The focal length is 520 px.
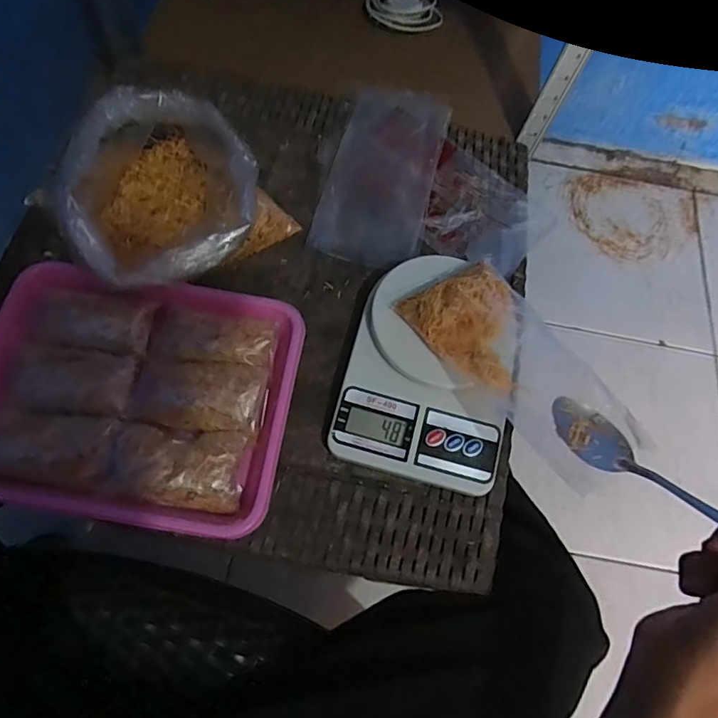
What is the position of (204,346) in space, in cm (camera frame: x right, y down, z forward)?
(-11.6, -0.9, 38.8)

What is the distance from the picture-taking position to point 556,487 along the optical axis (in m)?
0.845

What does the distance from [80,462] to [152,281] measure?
0.444 ft

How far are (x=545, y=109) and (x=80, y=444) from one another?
665 millimetres

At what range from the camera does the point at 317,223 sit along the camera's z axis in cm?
47.2

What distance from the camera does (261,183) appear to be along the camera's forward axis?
0.485m

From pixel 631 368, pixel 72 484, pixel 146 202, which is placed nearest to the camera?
pixel 72 484

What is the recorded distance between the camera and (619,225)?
1062mm

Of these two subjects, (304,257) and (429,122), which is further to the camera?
(429,122)

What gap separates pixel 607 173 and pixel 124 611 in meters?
1.168

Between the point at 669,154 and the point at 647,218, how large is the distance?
0.557 ft

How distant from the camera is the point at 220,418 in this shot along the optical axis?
37.3 centimetres

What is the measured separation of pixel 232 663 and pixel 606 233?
3.280 feet

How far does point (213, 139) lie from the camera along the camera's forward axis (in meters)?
0.417

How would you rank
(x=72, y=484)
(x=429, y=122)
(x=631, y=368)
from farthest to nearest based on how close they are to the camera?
(x=631, y=368)
(x=429, y=122)
(x=72, y=484)

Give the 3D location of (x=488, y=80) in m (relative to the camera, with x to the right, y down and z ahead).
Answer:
(0.194, -0.418, 0.773)

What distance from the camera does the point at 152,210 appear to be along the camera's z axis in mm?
446

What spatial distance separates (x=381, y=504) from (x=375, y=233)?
23.9cm

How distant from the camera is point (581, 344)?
93.8cm

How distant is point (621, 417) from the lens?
0.903 m

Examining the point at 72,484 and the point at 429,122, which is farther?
the point at 429,122

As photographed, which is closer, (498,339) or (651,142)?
(498,339)

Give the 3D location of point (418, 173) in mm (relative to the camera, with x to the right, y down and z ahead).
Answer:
(57, -178, 496)
